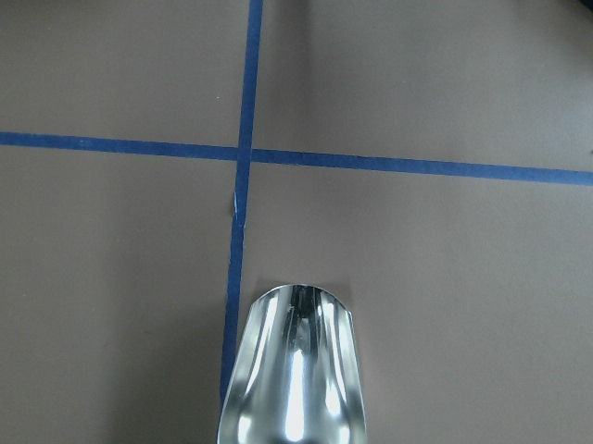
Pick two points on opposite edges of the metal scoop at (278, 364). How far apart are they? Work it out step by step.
Physical size: about 8.6 cm
Opposite edges: (235, 364), (357, 364)
Size in the image = 357 - 235 = 122 px
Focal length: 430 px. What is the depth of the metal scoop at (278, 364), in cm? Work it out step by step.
Distance = focal length * physical size / size in the image = 430 * 8.6 / 122 = 30.3 cm
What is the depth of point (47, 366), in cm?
32.2
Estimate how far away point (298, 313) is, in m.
0.307
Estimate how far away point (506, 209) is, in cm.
31.8
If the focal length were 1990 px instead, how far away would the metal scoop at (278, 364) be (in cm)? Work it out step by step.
Distance = focal length * physical size / size in the image = 1990 * 8.6 / 122 = 140.3 cm
